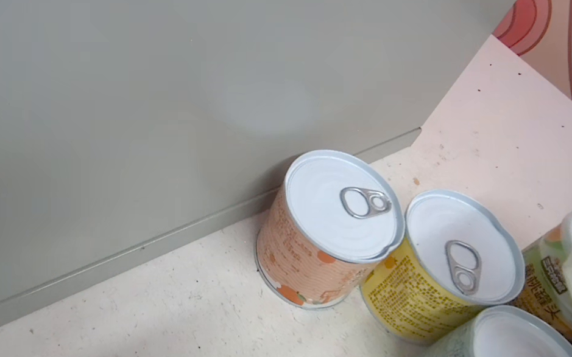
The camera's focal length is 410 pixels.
Of the point at (32, 165) and the point at (298, 212), which has the smaller depth?
the point at (32, 165)
Measure the point at (387, 149) to the point at (156, 173), straight line. Roughly is fine.
240 millimetres
Taking depth into account, what's the distance between the point at (31, 106) and the point at (32, 165)? Roughly is fine.
25 millimetres
For this image, determine the depth of the point at (242, 349). Roughly is fine.
233 millimetres
What's the range from the camera to the point at (81, 114)? Roughly is fine.
140 millimetres
The point at (31, 106) — depth? Roughly is fine.
125 millimetres
Need depth of the point at (156, 173) from the camera. Roughly is fine.
193 millimetres
